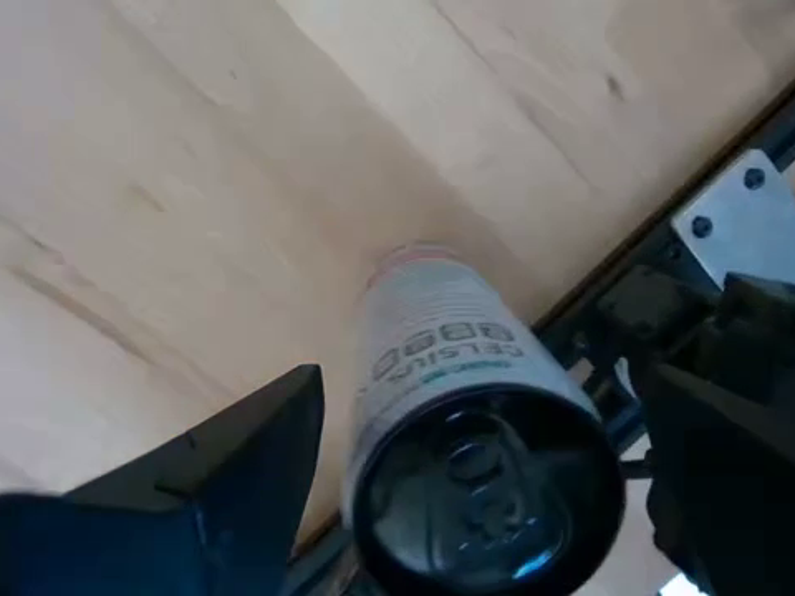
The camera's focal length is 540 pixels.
> Compared with the white can @ 471,439, does the bracket @ 744,224 have more room between it and the photo's bottom edge?
Yes.
> A time-of-flight sensor at the camera times light round trips. Which gives the shorter round trip: the white can @ 471,439 or the bracket @ 744,224?
The white can.
> If a flashlight at the white can @ 471,439 were aimed straight at the bracket @ 744,224, which way across the photo would its beam point, left or right?
Right.
> If the bracket @ 744,224 were pushed directly toward the centre of the photo, which way would it move in the image, right or left?
Left.
